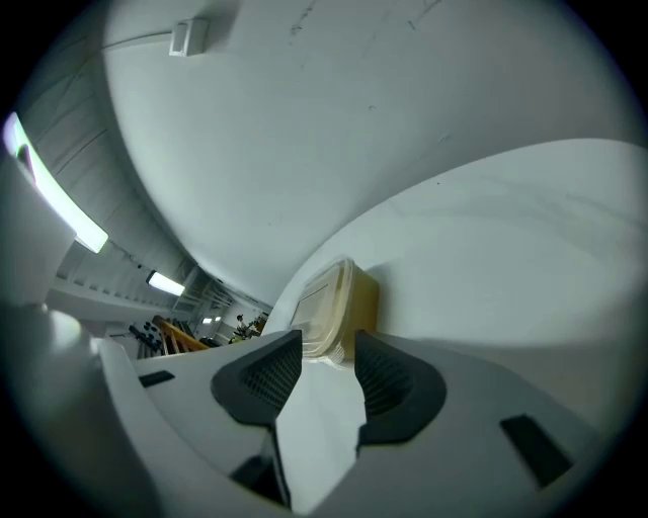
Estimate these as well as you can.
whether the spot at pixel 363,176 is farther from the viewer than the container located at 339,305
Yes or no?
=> Yes
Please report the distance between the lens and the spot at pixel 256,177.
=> Around 0.403m
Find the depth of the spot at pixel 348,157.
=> Around 0.277m
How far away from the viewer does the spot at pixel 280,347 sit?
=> Around 0.082m
